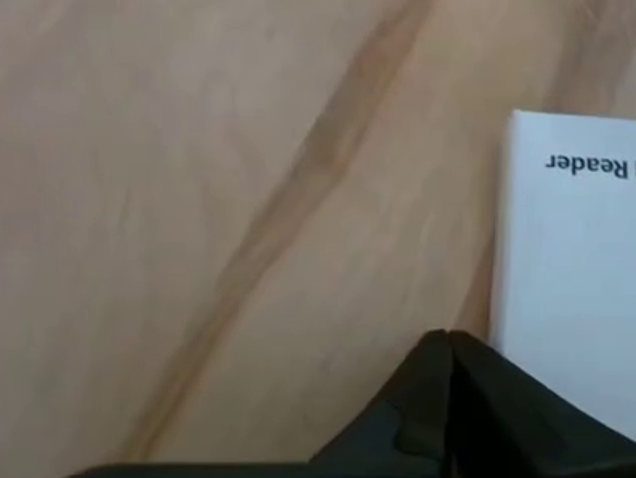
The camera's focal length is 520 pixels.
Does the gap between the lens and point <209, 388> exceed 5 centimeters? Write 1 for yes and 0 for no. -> 1
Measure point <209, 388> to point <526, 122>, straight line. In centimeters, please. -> Somewhere around 8.5 centimeters.
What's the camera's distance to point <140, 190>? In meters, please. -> Depth: 0.095 meters.
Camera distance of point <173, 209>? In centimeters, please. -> 9.6 centimeters from the camera.
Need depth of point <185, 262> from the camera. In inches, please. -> That's 3.7 inches.
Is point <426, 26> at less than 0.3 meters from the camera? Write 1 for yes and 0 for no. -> 1
